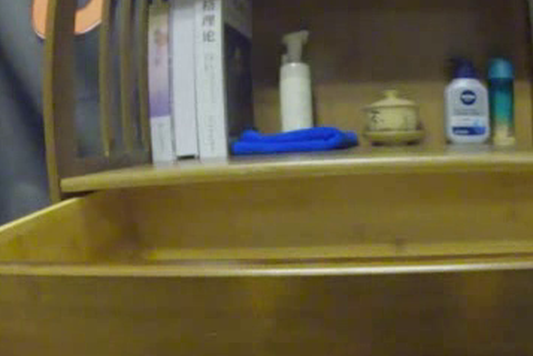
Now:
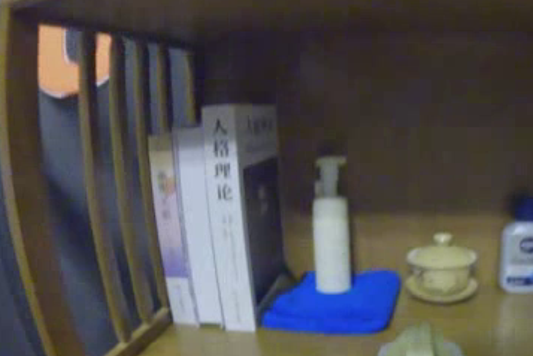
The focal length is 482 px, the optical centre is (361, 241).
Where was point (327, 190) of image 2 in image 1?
[293, 58]
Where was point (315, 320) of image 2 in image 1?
[281, 143]
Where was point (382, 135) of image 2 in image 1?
[338, 20]
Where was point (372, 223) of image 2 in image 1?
[331, 91]
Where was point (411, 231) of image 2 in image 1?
[364, 94]
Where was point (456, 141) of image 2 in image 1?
[399, 22]
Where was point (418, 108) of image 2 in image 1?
out of view
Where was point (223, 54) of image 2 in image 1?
out of view
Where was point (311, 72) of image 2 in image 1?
out of view
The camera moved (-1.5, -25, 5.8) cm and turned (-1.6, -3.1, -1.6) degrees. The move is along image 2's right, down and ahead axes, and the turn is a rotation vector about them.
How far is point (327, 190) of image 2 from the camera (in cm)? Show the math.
In image 1: (293, 58)
Lens distortion: too large to triangulate
Estimated depth ≈ 58.7 cm
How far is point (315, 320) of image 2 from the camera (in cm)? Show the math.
In image 1: (281, 143)
Lens distortion: too large to triangulate
Estimated depth ≈ 50.7 cm
